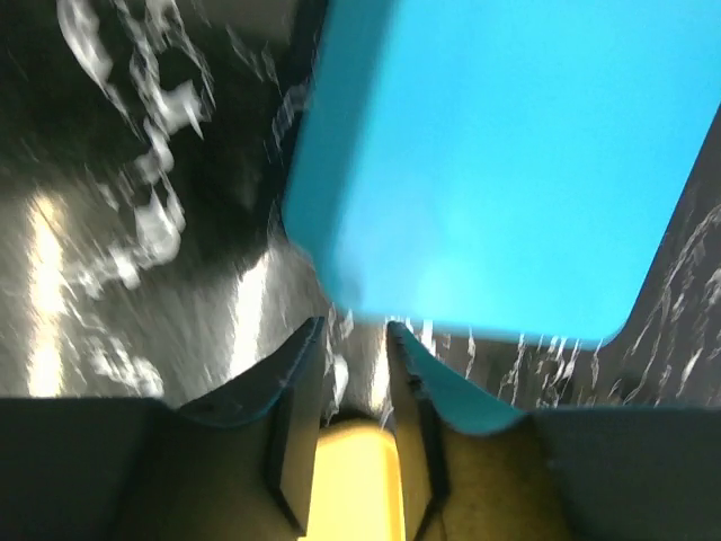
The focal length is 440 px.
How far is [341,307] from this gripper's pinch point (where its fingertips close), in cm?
1.7

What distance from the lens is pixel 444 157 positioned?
0.541 feet

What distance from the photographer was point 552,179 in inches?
7.49

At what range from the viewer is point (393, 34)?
145 millimetres

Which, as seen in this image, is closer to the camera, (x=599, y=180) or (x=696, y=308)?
(x=599, y=180)

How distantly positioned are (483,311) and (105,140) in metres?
0.172

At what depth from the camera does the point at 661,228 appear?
0.755 ft

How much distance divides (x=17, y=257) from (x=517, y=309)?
21.1 centimetres

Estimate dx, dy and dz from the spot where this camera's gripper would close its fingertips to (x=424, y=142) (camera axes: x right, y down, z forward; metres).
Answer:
(0.024, -0.067, 0.011)

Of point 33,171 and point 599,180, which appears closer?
point 33,171

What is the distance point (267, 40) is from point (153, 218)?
9.2 cm

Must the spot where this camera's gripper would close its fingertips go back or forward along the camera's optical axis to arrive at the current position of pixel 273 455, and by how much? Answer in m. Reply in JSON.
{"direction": "back", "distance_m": 0.087}

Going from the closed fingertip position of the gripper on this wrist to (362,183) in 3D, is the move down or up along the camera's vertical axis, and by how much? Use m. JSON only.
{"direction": "up", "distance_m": 0.051}

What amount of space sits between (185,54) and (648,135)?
0.213m

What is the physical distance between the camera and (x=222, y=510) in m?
0.051

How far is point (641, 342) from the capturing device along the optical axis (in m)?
0.374

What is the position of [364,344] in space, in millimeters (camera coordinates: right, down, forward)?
(1, 40, 253)

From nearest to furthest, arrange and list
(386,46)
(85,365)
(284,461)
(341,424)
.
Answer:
(284,461) < (386,46) < (85,365) < (341,424)

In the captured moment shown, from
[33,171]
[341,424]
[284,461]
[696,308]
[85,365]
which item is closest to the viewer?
[284,461]

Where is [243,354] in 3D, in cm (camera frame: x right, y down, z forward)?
(-6.0, 4.1, 22.4)

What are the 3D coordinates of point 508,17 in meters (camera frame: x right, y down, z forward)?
(0.054, -0.095, 0.161)

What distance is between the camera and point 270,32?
18.9 centimetres

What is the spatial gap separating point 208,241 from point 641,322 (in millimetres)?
352

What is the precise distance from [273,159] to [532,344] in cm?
22.3

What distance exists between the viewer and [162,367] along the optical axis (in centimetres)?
20.8

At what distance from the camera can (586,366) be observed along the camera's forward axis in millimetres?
350

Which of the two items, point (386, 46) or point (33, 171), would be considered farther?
point (33, 171)
